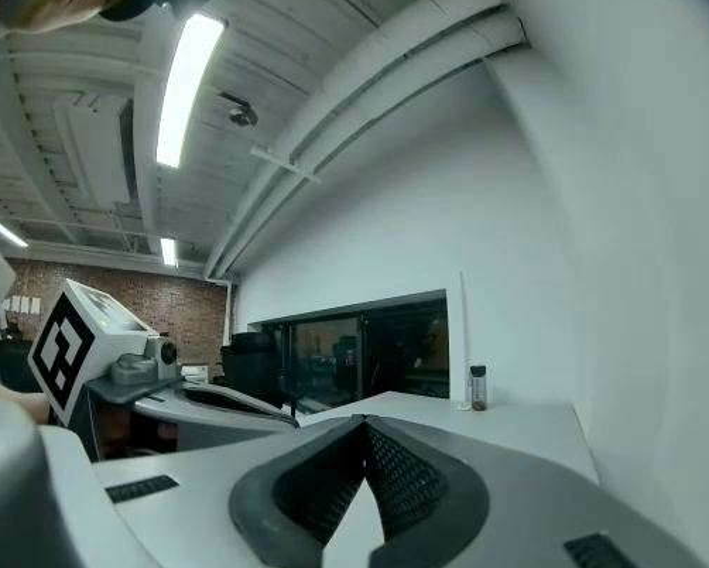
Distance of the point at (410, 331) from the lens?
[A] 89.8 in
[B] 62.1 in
B

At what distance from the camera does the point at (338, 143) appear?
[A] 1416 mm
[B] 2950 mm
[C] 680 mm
A

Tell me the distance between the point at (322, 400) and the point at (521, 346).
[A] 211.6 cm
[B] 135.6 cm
A

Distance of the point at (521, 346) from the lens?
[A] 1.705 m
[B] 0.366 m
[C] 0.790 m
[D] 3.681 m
C

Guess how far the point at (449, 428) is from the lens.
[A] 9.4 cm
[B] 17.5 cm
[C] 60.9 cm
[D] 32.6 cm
C

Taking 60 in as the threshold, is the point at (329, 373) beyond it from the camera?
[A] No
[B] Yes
B

